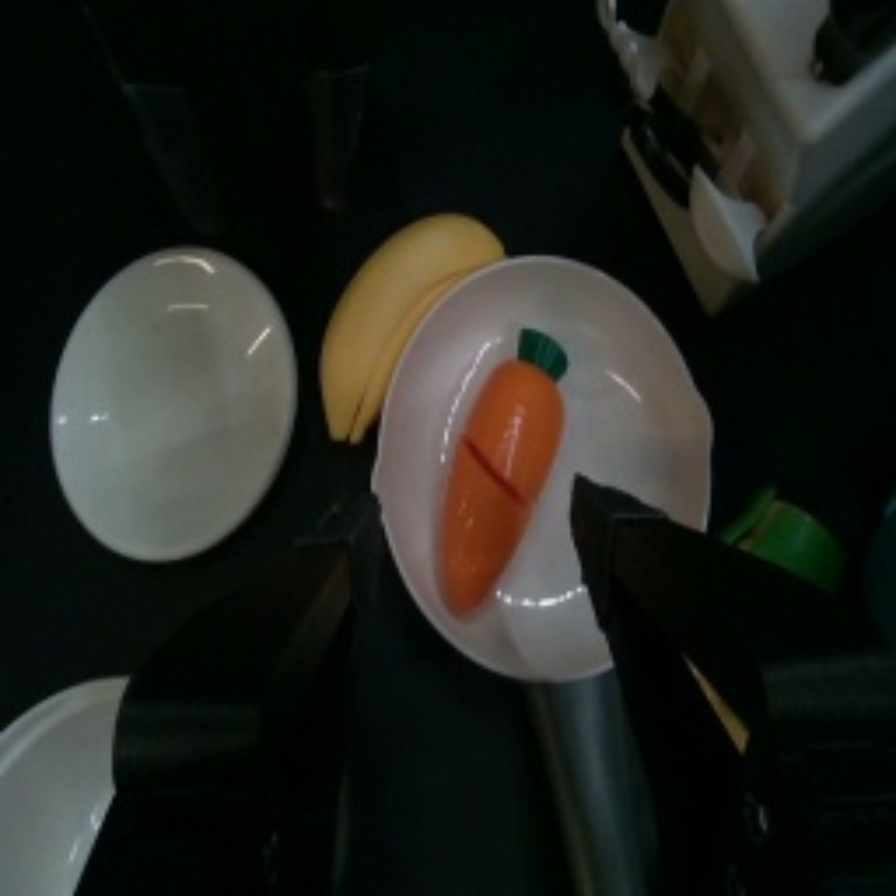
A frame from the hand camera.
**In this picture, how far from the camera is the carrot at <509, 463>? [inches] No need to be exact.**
around 8 inches

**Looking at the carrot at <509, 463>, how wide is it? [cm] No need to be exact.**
around 3 centimeters

